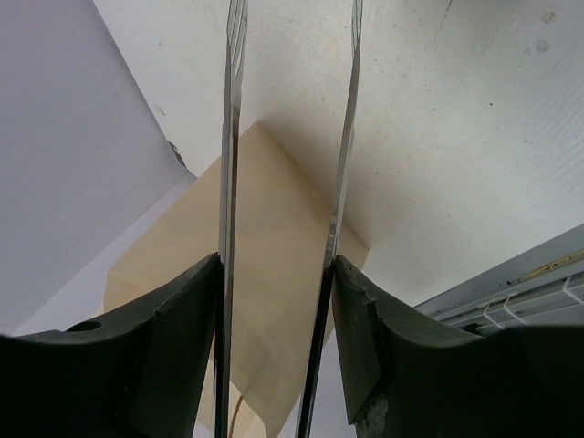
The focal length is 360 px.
[INFO] gripper tip distance to the tall tan kraft paper bag at column 283, row 213 (cm): 27.7
